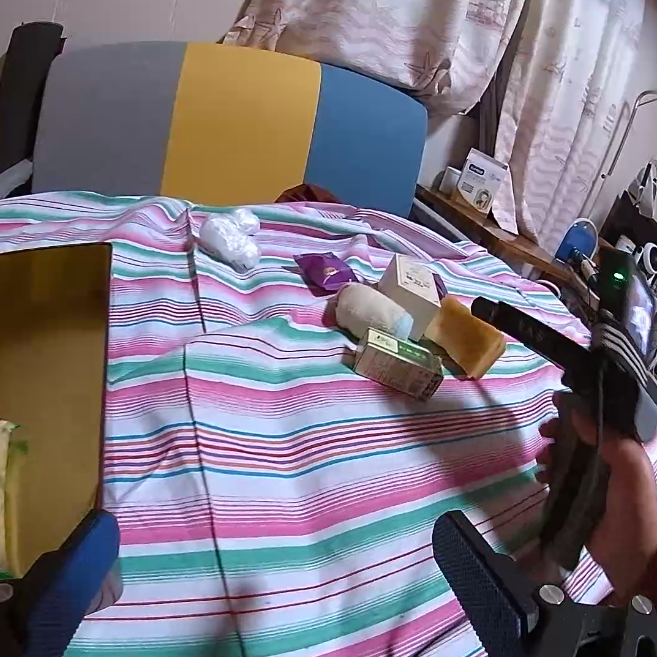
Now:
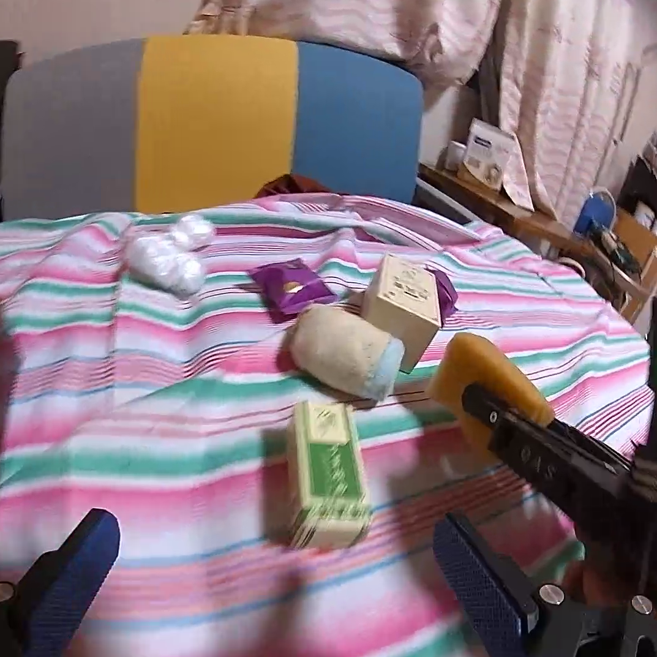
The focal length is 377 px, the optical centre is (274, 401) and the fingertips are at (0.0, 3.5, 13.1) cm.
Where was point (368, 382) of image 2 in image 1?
[391, 337]
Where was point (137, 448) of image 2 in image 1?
[237, 357]
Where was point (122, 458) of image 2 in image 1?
[227, 362]
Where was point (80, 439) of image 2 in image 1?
[192, 347]
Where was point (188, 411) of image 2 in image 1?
[269, 340]
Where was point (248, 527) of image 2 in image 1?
[318, 417]
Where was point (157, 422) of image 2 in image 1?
[250, 343]
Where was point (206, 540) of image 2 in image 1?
[286, 426]
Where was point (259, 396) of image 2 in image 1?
[315, 339]
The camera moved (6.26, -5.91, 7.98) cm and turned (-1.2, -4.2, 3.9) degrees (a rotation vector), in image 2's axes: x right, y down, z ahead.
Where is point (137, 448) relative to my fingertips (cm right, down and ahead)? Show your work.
Same point in image 1: (237, 357)
Lens distortion: small
Corrected for the turn = (237, 357) rotated by (1.2, 4.2, -3.9) degrees = (262, 351)
Shift in x = 262 − 137 = 125 px
Pixels from centre = 262 − 274 = -12 px
Depth = (focal length × move right − pixels from centre × move ahead) / shift = (377 × 6.26 − (-12) × 7.98) / 125 = (2360.02 − (-95.76)) / 125 = 2455.78 / 125 = 19.6 cm
Right of the camera ≈ -7.5 cm
Down from the camera ≈ 2.6 cm
From the fingertips = (right, down, depth) − fingertips = (-7.5, 2.6, 19.6) − (0.0, 3.5, 13.1) = (-7.5, -0.9, 6.5) cm
Between the fingers? no
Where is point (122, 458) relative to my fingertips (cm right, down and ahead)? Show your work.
Same point in image 1: (227, 362)
Lens distortion: too large to triangulate
Estimated depth ≈ 18.2 cm
Right of the camera ≈ -7.8 cm
Down from the camera ≈ 3.0 cm
From the fingertips = (right, down, depth) − fingertips = (-7.8, 3.0, 18.2) − (0.0, 3.5, 13.1) = (-7.8, -0.5, 5.1) cm
Between the fingers? no
